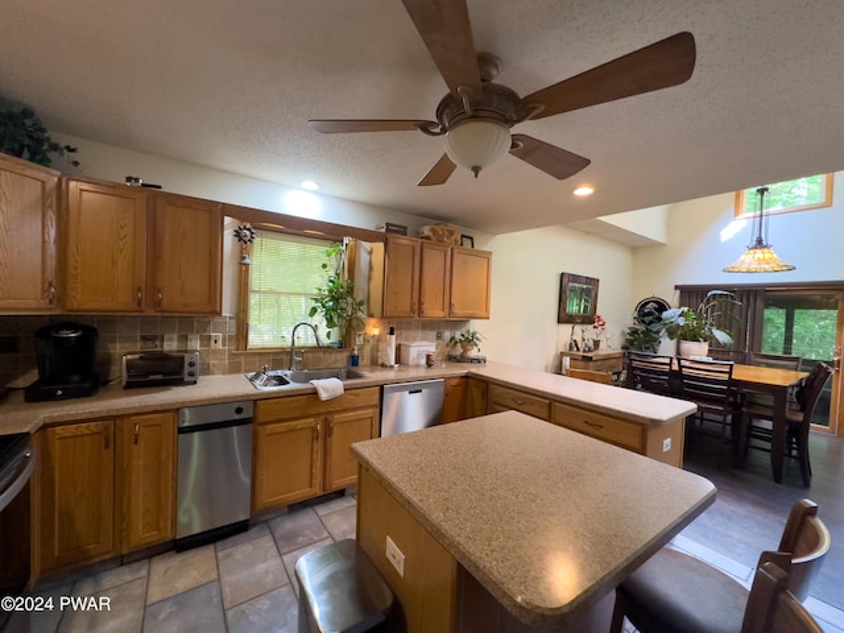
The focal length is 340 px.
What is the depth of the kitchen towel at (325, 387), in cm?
236.1
